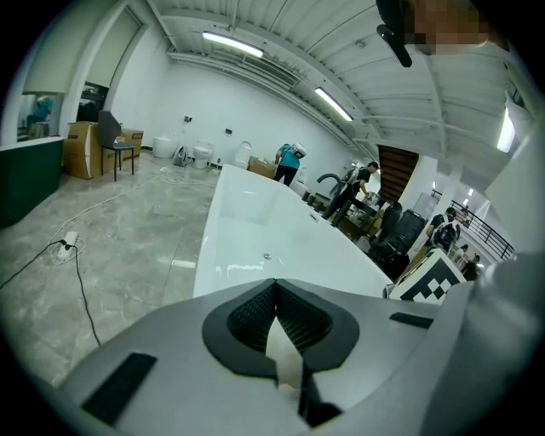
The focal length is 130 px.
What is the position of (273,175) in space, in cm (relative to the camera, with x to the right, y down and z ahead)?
(0.7, -102.1, 307.2)

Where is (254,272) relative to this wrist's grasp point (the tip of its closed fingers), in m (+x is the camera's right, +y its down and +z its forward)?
(-0.130, 0.295, 0.667)

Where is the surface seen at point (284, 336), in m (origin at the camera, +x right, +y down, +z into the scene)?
(0.054, 0.566, 0.478)

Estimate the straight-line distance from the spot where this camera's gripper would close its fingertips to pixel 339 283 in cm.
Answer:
65.9

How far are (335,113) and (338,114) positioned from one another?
10.4 cm

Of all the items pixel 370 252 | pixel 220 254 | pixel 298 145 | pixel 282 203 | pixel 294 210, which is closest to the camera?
pixel 220 254

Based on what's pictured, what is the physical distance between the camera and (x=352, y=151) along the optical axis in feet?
13.720

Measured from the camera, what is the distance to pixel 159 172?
1607 millimetres

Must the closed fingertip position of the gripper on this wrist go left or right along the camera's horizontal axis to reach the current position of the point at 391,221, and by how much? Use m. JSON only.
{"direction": "right", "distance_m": 1.804}

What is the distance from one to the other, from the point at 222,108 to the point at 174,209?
2.995 m

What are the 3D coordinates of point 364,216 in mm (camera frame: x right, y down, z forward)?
(2197, -16, 2755)

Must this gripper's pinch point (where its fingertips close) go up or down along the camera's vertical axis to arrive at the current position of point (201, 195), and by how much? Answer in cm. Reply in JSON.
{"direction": "up", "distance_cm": 35.1}

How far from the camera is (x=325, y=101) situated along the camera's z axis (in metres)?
2.622

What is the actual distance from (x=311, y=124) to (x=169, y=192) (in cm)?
405.5

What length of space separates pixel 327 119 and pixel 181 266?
454.2cm

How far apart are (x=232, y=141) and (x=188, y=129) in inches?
46.00

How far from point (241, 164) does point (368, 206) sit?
9.739ft

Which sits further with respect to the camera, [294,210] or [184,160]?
[184,160]

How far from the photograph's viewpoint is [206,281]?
0.579 feet

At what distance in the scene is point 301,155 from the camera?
275.2cm

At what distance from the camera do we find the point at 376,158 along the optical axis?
3.864 meters

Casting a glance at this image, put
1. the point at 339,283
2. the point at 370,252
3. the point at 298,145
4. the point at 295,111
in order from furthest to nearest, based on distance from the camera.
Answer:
the point at 295,111 > the point at 298,145 > the point at 370,252 > the point at 339,283

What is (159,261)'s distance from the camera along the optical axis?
0.626 metres

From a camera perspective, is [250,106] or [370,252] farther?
[250,106]

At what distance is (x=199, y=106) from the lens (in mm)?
2312

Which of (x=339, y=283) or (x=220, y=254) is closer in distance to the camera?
(x=339, y=283)

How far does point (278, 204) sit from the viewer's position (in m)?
1.339
